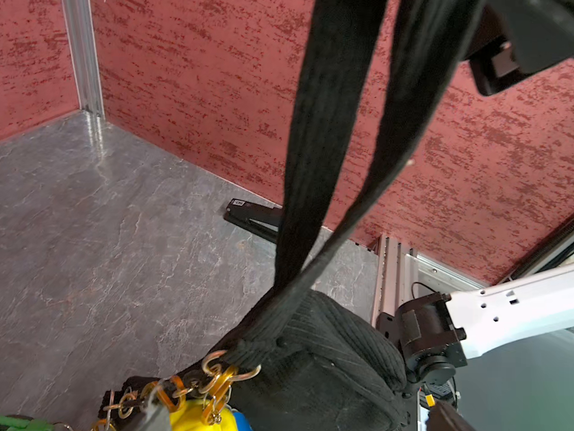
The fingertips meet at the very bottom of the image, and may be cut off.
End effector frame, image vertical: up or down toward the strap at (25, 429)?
Down.
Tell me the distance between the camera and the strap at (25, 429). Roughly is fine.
11 in.
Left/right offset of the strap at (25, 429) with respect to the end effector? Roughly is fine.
Left by 10 in.
